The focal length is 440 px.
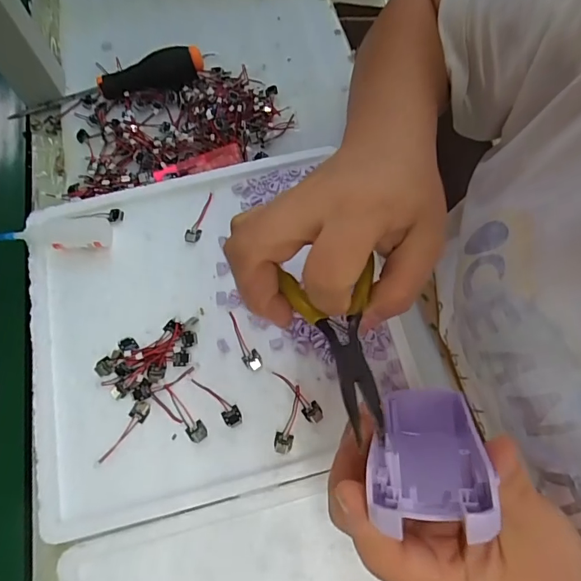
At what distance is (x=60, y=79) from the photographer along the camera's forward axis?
1.418ft

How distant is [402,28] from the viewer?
31.3 cm

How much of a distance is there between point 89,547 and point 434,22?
1.408ft

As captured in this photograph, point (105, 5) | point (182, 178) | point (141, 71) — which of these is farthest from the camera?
point (105, 5)

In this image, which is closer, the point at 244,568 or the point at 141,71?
the point at 244,568

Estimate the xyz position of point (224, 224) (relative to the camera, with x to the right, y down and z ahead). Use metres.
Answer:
(-0.055, -0.056, 0.367)

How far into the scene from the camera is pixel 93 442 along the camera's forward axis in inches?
12.42

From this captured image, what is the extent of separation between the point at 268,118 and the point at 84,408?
29.8 cm

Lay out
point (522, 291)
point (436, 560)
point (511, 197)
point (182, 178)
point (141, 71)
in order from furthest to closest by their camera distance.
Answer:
point (141, 71) > point (182, 178) > point (511, 197) > point (522, 291) > point (436, 560)

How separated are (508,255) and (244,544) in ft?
0.801

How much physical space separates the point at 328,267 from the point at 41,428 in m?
0.256

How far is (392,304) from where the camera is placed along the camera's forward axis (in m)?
0.208

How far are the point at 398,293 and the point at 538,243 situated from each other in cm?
8.8

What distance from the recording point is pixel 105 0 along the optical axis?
1.635 ft

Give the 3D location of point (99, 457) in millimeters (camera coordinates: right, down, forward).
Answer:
(-133, 116, 312)

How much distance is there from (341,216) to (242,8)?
15.33 inches

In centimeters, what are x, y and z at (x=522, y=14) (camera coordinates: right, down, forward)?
(13.6, -16.2, 25.1)

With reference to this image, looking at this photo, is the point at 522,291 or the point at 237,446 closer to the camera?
the point at 522,291

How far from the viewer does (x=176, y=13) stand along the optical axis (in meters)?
0.477

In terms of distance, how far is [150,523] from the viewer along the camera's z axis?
0.295m

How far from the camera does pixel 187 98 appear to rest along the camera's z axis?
0.432 meters

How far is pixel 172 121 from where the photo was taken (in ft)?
1.397

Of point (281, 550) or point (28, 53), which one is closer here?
point (281, 550)
